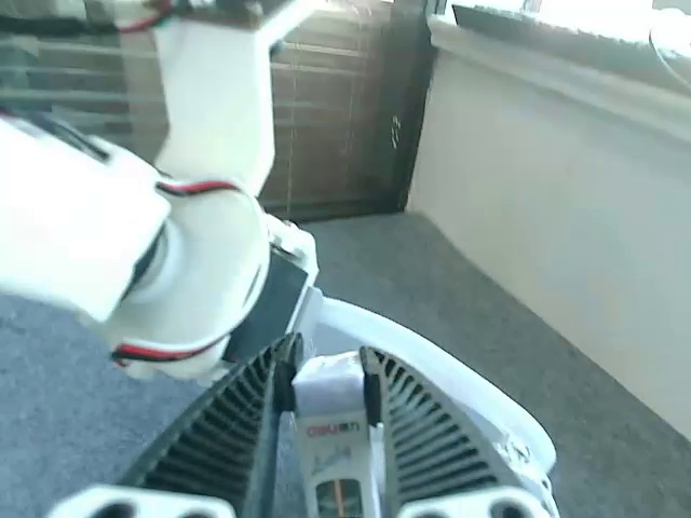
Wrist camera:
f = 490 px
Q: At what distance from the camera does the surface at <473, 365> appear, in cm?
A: 49.3 centimeters
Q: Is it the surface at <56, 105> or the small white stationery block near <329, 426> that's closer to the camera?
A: The small white stationery block near <329, 426>
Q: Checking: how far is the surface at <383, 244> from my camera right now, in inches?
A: 26.2 inches
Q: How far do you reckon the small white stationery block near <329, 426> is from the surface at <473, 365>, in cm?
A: 40.0 centimeters
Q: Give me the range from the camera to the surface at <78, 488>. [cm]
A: 32.9 centimeters
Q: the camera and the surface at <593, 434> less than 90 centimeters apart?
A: Yep
